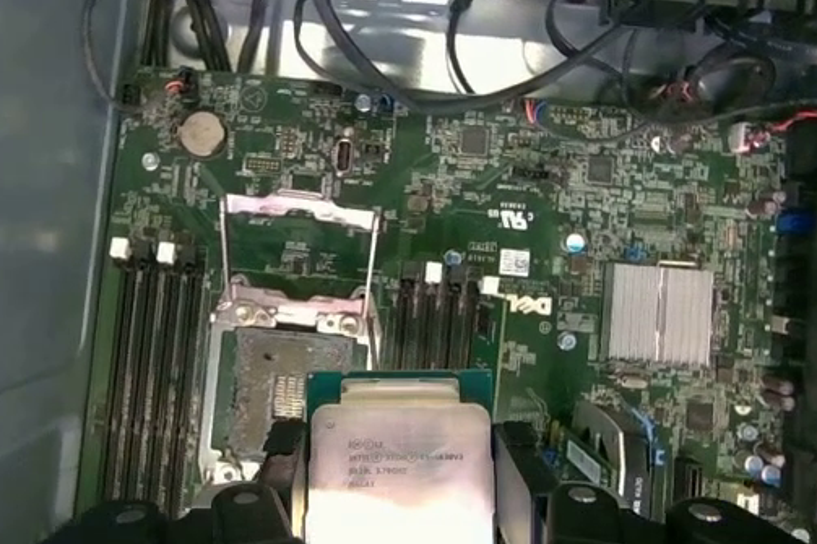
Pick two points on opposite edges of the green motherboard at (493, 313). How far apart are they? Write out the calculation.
True size ~ 30.0 cm
Edges: (103, 287), (770, 332)
Size in pixels = sqrt((770 - 103)**2 + (332 - 287)**2) = 669 px
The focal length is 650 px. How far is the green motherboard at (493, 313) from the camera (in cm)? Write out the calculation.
Distance = focal length * true size / size in pixels = 650 * 30.0 / 669 = 29.1 cm
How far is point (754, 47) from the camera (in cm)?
22.2
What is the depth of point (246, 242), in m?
0.291
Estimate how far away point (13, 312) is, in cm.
22.5
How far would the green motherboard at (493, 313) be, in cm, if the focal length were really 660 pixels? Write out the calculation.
Distance = focal length * true size / size in pixels = 660 * 30.0 / 669 = 29.6 cm
